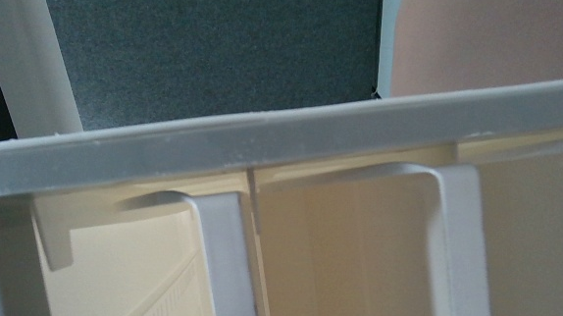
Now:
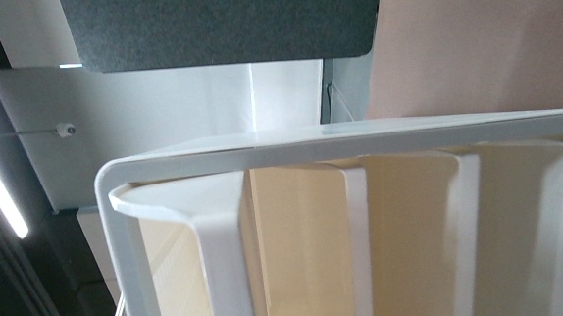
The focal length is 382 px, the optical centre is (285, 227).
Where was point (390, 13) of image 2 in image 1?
[408, 53]
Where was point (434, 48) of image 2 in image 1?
[473, 73]
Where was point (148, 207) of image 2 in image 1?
moved
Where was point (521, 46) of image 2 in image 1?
out of view
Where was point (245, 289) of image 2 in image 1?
moved
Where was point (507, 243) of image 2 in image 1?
out of view
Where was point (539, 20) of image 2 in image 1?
out of view
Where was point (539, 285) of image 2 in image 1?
out of view
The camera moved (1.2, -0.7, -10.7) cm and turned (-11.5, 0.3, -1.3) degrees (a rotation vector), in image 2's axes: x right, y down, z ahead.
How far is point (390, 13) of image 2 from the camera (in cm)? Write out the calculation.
Same point in image 1: (408, 53)
Lens distortion: small
With the camera's turn undone = (408, 53) rotated by (11.5, -0.3, 1.3) degrees = (426, -47)
Parallax in y = -47 - 13 = -60 px
Pixels from centre = -47 - 227 = -274 px
Depth = (focal length * move down - pixels from centre * move ahead) / parallax = (382 * (-0.7) - (-274) * (-10.7)) / (-60) = (-267.4 - 2931.8) / (-60) = -3199.2 / (-60) = 53.3 cm
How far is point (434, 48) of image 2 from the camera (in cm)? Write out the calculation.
Same point in image 1: (473, 73)
Lens distortion: small
With the camera's turn undone = (473, 73) rotated by (11.5, -0.3, 1.3) degrees = (496, -20)
Parallax in y = -20 - 48 = -68 px
Pixels from centre = -20 - 227 = -247 px
Depth = (focal length * move down - pixels from centre * move ahead) / parallax = (382 * (-0.7) - (-247) * (-10.7)) / (-68) = (-267.4 - 2642.9) / (-68) = -2910.3 / (-68) = 42.8 cm
